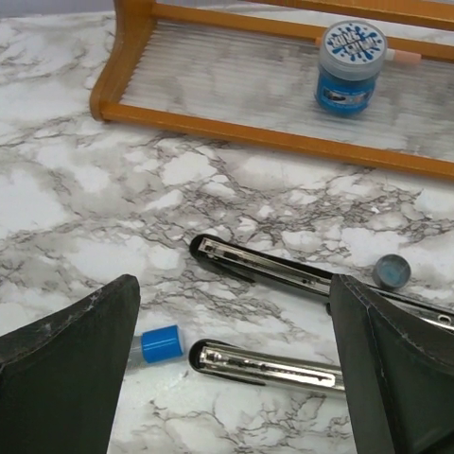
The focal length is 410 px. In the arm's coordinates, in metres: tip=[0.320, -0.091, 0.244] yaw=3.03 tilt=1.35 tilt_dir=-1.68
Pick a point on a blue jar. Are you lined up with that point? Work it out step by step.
Blue jar: at (354, 42)
Spot straight below the gripper: (245, 370)
Gap right in the picture ≈ 0.107 m
Gap up in the picture ≈ 0.298 m
Picture right, in the arm's axes = (cos(yaw), sin(yaw)) = (cos(3.03), sin(3.03)) = (-0.994, 0.111)
Picture up, in the arm's axes = (-sin(yaw), cos(yaw)) = (-0.111, -0.994)
Move = gap right * picture right + gap up * picture up = 0.107 * (-0.994, 0.111) + 0.298 * (-0.111, -0.994) = (-0.139, -0.284) m
Goal = tip + move = (0.320, -0.091) + (-0.139, -0.284) = (0.181, -0.375) m
Distance to move = sqrt((-0.139)^2 + (-0.284)^2) = 0.316 m
Lined up (within 0.02 m)? 0.316 >= 0.02, so no
